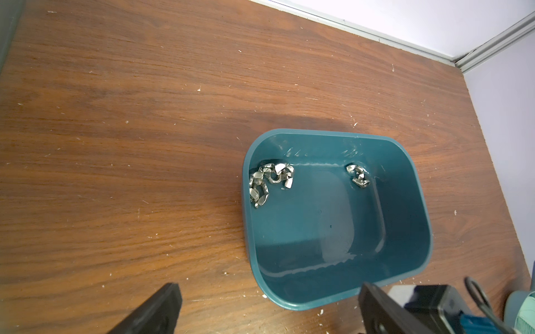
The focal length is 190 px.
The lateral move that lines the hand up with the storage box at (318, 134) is 58 mm right.
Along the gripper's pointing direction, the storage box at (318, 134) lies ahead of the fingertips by 151 mm.
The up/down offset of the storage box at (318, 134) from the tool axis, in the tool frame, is 36 mm up.
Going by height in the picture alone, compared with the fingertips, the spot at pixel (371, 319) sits lower.
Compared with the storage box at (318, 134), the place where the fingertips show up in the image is lower.
